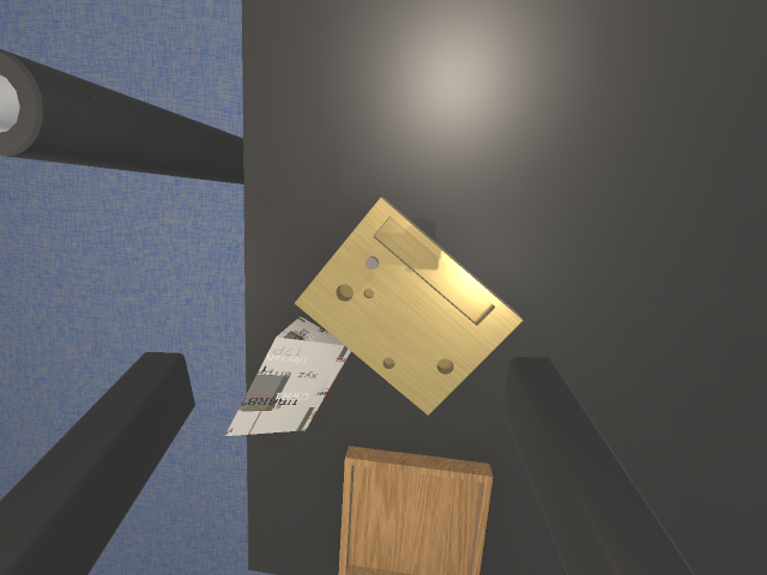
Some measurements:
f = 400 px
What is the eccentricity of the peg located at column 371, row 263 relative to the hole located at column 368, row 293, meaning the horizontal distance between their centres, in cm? 2.7 cm
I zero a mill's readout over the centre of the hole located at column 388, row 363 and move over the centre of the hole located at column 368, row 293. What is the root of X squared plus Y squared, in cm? 6.4 cm
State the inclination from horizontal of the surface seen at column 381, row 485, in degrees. 0 degrees
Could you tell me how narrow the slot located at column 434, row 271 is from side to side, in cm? 2.2 cm
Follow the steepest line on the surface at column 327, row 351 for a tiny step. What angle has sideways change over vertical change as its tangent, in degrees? 43 degrees
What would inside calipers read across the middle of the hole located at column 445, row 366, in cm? 1.4 cm
